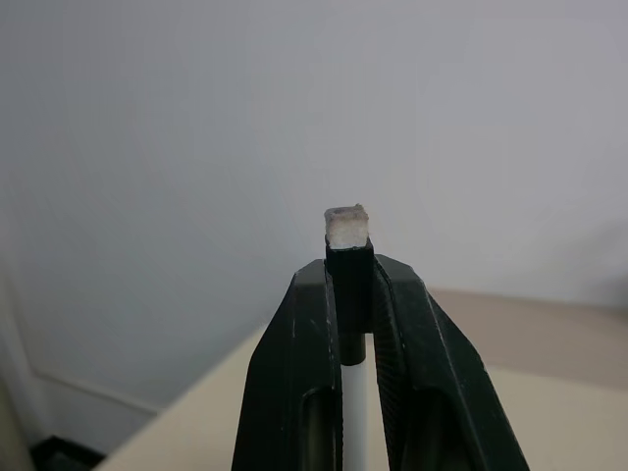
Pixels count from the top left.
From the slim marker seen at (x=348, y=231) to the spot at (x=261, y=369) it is 4.1cm.
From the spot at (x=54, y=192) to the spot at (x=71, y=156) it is 10.9cm.
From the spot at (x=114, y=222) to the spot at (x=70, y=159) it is 16.3cm.
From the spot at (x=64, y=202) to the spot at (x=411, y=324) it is 98.4cm.
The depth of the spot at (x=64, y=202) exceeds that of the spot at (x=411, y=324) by 79.2cm.
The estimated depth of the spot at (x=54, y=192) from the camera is 86.2cm.
